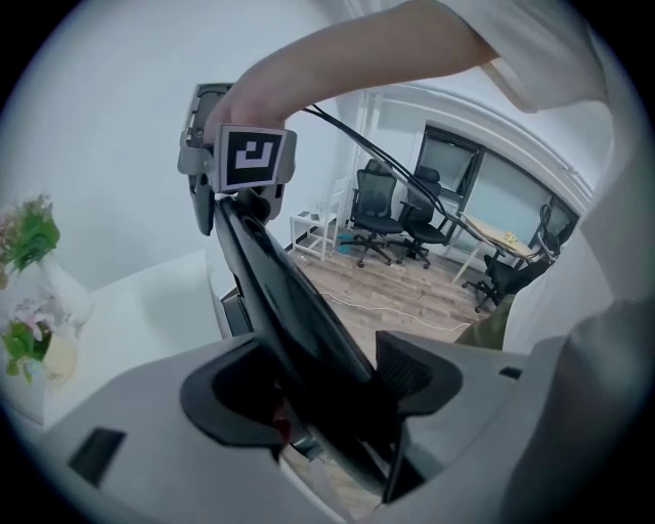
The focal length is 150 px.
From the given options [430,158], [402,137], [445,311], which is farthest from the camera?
[430,158]

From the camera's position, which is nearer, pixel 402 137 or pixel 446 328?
pixel 446 328

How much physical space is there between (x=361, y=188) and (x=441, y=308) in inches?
64.65

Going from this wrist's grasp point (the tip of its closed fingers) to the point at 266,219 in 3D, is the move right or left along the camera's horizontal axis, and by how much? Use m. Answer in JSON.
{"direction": "left", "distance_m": 0.082}

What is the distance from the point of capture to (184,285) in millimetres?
295

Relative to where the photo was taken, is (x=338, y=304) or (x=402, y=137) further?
(x=402, y=137)

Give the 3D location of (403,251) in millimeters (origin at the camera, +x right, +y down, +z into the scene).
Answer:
(1112, -117, 2079)

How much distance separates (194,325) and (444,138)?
118.09 inches

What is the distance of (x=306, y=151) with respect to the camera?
1.384 metres

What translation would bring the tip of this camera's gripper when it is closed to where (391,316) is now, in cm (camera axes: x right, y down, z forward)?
(54.8, 43.8, 110.6)

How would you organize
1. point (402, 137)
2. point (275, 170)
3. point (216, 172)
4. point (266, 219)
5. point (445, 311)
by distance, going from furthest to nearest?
point (402, 137) > point (445, 311) > point (266, 219) > point (275, 170) > point (216, 172)

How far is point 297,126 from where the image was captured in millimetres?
1104

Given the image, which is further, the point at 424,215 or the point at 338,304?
the point at 424,215

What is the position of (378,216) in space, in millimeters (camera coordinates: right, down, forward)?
(622, -518, 1767)

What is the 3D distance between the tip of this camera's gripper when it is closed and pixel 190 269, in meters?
0.438

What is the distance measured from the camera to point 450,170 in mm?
1830

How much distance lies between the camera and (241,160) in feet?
0.332

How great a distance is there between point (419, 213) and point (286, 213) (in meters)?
1.710

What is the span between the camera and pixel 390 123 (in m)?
1.566

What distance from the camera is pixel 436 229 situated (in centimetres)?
180.0

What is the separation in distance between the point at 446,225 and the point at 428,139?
137.3cm

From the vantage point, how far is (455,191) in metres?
1.955

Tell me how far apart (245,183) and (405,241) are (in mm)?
2381

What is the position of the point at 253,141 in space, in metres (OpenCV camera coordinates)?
(-0.058, -0.093, 0.097)

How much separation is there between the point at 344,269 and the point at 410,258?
104.0 centimetres

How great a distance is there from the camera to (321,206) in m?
1.552

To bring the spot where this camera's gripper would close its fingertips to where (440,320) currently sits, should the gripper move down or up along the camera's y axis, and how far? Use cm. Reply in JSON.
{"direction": "down", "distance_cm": 52.5}
